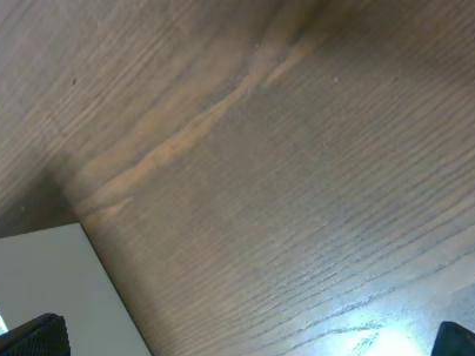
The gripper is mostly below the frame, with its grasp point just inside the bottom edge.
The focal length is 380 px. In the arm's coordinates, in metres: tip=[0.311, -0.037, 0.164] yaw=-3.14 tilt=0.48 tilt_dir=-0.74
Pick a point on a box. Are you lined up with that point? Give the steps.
Box: at (32, 274)
Where the gripper would land: (340, 235)
Error right in the picture ≈ -0.208 m
Error up in the picture ≈ -0.032 m
Picture right, in the arm's axes = (cos(yaw), sin(yaw)) = (cos(-3.14), sin(-3.14)) = (-1.000, -0.002)
Picture up, in the arm's axes = (-sin(yaw), cos(yaw)) = (0.002, -1.000)
Move = error right × picture right + error up × picture up = -0.208 × (-1.000, -0.002) + (-0.032) × (0.002, -1.000) = (0.208, 0.032) m
New position = tip + move = (0.311, -0.037) + (0.208, 0.032) = (0.519, -0.005) m
Length of the move = √(0.208² + 0.032²) = 0.210 m
Lined up (within 0.02 m)? 0.210 ≥ 0.02, so no
